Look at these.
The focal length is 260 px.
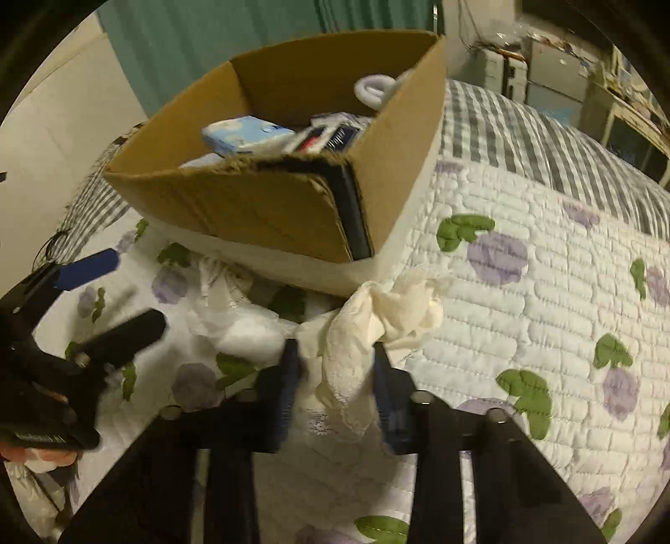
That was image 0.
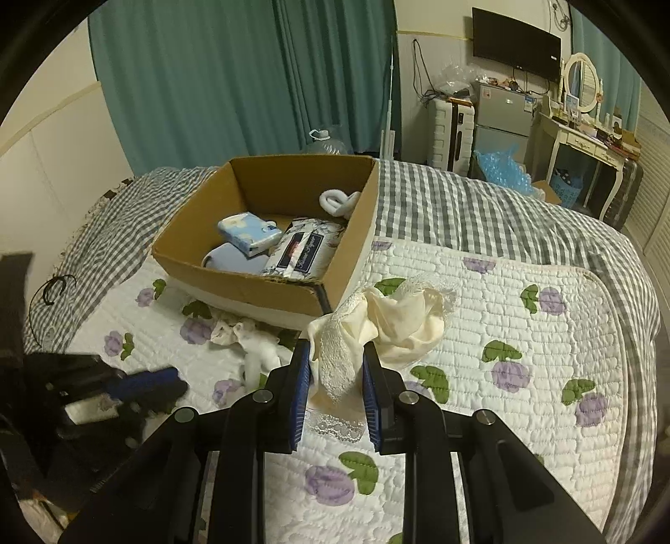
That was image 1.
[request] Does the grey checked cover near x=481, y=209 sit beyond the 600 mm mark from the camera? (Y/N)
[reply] N
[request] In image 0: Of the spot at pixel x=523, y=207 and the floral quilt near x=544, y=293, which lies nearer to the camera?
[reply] The floral quilt near x=544, y=293 sits closer.
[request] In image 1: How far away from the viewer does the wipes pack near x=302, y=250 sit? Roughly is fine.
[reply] Close to 272 mm.
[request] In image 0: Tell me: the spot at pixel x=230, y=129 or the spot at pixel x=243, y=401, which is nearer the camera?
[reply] The spot at pixel x=243, y=401 is the nearer one.
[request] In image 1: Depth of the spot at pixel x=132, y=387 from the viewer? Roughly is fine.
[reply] Estimated at 130 mm.
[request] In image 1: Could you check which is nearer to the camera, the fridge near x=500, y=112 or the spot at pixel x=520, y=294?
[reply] It's the spot at pixel x=520, y=294.
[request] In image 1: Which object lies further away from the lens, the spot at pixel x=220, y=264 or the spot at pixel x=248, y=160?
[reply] The more distant is the spot at pixel x=248, y=160.
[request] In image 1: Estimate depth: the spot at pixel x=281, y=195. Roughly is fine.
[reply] The camera is 361 mm from the spot at pixel x=281, y=195.
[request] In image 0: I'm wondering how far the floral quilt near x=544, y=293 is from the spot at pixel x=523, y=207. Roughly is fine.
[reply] 74 mm or so.
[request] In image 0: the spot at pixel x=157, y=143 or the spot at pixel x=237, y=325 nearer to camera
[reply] Going with the spot at pixel x=237, y=325.
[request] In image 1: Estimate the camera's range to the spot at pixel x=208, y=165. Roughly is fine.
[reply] Roughly 1207 mm from the viewpoint.
